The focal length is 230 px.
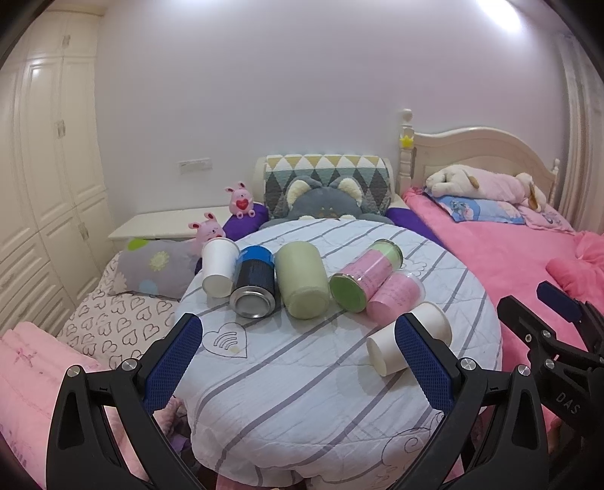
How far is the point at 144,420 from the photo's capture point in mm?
40

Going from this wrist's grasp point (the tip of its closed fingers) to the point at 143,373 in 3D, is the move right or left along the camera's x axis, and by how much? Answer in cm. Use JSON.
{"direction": "left", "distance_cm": 5.4}

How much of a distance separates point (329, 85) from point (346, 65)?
164 millimetres

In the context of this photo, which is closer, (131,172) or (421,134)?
(421,134)

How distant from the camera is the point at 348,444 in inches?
6.33

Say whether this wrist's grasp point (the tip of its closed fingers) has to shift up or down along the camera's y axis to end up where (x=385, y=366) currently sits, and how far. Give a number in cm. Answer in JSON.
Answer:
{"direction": "down", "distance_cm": 8.8}

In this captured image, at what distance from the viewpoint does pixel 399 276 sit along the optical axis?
11.78 inches

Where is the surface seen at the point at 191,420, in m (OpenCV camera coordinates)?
(-0.122, 0.201, 0.194)

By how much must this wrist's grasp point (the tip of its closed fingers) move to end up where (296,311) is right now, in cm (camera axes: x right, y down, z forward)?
(-0.1, 4.9, 17.3)

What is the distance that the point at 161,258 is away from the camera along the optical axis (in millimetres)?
1004

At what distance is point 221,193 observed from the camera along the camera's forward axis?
55.45 inches

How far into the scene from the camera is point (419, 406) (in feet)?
0.60

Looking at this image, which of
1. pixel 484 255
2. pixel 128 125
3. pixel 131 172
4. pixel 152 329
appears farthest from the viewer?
pixel 131 172

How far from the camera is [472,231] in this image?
820 millimetres

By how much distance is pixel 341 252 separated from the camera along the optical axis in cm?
47.0

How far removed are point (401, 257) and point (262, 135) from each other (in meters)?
1.13

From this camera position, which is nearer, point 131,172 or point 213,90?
point 213,90

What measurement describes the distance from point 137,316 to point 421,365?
3.678ft

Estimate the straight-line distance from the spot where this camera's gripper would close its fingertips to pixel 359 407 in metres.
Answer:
0.16

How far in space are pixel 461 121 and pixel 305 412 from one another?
163.4 cm

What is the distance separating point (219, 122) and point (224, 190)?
439 millimetres

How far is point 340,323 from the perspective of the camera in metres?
0.31

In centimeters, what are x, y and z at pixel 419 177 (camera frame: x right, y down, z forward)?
(74.4, -42.7, 121.7)

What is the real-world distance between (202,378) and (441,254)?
50.4 centimetres

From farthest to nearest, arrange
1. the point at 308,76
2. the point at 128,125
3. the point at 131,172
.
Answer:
the point at 131,172, the point at 128,125, the point at 308,76

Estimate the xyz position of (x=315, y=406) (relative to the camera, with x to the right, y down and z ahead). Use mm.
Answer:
(20, 167, 202)
